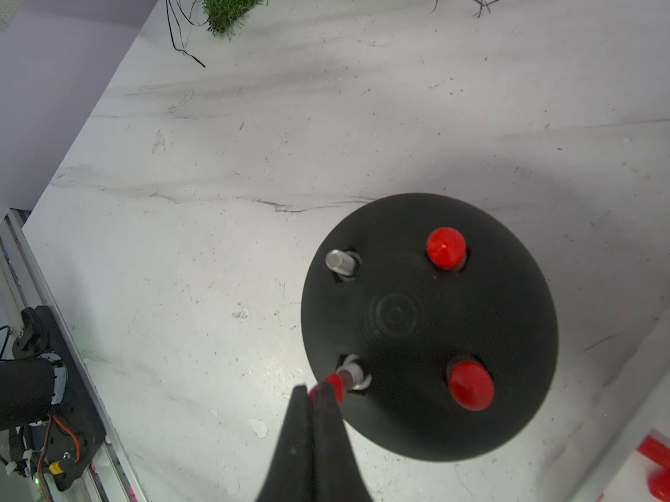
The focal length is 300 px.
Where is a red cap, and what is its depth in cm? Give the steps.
Location: (445, 247)
Edge pixels: (437, 229), (456, 267)
Apparent size = sqrt((456 - 437)^2 + (267 - 229)^2) = 42 px
True size: about 1.4 cm
Depth = focal length * true size / apparent size = 300 * 1.4 / 42 = 10.0 cm
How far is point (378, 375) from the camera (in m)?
0.110
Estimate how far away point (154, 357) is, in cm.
30.6
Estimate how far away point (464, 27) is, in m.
0.247
